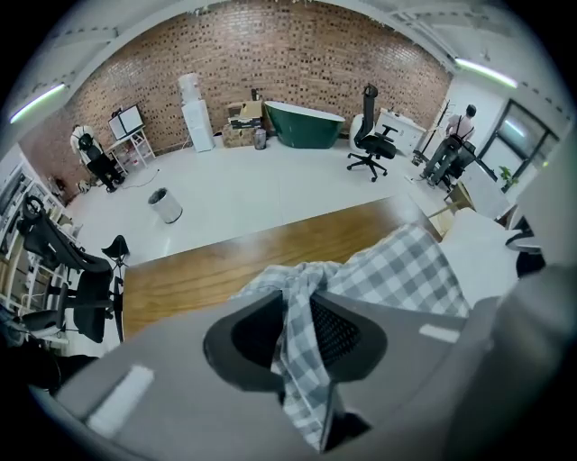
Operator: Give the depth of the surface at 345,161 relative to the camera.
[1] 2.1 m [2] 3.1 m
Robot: 1
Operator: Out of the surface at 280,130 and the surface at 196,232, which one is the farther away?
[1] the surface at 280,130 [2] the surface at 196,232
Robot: 1
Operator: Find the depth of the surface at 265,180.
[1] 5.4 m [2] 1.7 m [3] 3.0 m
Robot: 2
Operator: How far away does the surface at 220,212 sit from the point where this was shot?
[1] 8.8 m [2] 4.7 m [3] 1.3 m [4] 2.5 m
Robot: 3
